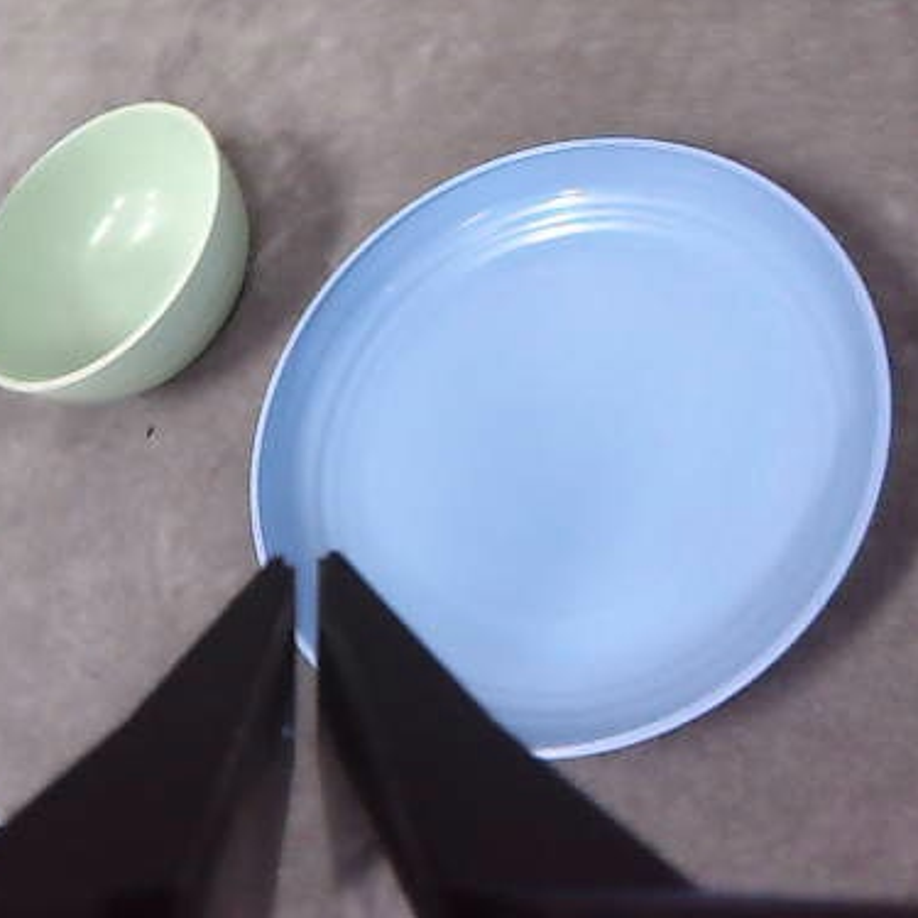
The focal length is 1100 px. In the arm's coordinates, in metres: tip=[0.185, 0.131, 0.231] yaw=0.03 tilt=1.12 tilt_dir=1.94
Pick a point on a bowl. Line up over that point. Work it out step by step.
Bowl: at (106, 255)
Where the gripper would land: (801, 897)
Offset right in the picture ~ -0.238 m
Offset up in the picture ~ 0.292 m
Picture right, in the arm's axes = (cos(yaw), sin(yaw)) = (cos(0.03), sin(0.03)) = (1.000, 0.030)
Picture up, in the arm's axes = (-sin(yaw), cos(yaw)) = (-0.030, 1.000)
Move = offset right * picture right + offset up * picture up = -0.238 * (1.000, 0.030) + 0.292 * (-0.030, 1.000) = (-0.247, 0.285) m
Target = tip + move = (0.185, 0.131) + (-0.247, 0.285) = (-0.062, 0.416) m
Length of the move = sqrt((-0.247)**2 + 0.285**2) = 0.377 m
Lined up to begin with (within 0.02 m)? 0.377 >= 0.02, so no
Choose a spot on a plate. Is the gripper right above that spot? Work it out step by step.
Plate: at (576, 432)
Where the gripper would land: (801, 897)
Offset right in the picture ~ -0.030 m
Offset up in the picture ~ 0.130 m
Picture right, in the arm's axes = (cos(yaw), sin(yaw)) = (cos(0.03), sin(0.03)) = (1.000, 0.030)
Picture up, in the arm's axes = (-sin(yaw), cos(yaw)) = (-0.030, 1.000)
Move = offset right * picture right + offset up * picture up = -0.030 * (1.000, 0.030) + 0.130 * (-0.030, 1.000) = (-0.034, 0.129) m
Target = tip + move = (0.185, 0.131) + (-0.034, 0.129) = (0.151, 0.260) m
Length of the move = sqrt((-0.034)**2 + 0.129**2) = 0.133 m
Lined up (within 0.02 m)? 0.133 >= 0.02, so no
